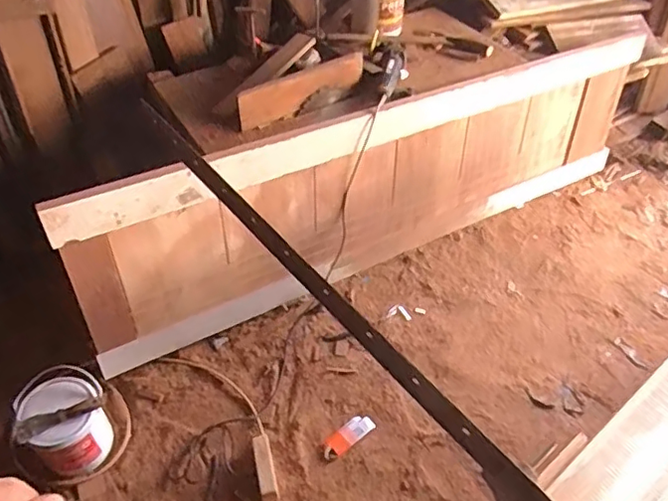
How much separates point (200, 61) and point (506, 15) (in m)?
1.177

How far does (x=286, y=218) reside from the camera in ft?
5.452

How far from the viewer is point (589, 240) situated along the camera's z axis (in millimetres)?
2214

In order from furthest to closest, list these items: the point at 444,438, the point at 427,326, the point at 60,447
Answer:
the point at 427,326 > the point at 444,438 > the point at 60,447

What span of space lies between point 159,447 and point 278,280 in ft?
1.872

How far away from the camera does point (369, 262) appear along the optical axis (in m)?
1.939

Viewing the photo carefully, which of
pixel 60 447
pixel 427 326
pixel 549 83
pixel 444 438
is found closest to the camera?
pixel 60 447

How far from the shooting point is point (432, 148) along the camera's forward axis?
182.5cm

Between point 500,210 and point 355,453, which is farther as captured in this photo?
point 500,210

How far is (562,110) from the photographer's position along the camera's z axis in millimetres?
2146

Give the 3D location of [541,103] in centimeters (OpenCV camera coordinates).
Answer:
(75.1, -53.1, 207.1)

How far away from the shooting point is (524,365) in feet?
5.816

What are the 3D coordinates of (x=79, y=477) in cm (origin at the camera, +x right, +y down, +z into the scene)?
(-64.7, 57.7, 145.2)

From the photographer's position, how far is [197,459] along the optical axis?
1502 millimetres

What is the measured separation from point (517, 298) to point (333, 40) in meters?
1.094

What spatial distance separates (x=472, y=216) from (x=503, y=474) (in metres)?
1.600

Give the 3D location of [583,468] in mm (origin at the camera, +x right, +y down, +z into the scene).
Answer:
(299, 262, 687)

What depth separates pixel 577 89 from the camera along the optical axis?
83.52 inches

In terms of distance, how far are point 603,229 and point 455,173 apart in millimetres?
751

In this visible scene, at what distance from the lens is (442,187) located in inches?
77.05

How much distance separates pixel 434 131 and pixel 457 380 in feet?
2.518

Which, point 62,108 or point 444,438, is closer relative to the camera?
point 444,438

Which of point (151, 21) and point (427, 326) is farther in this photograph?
point (151, 21)
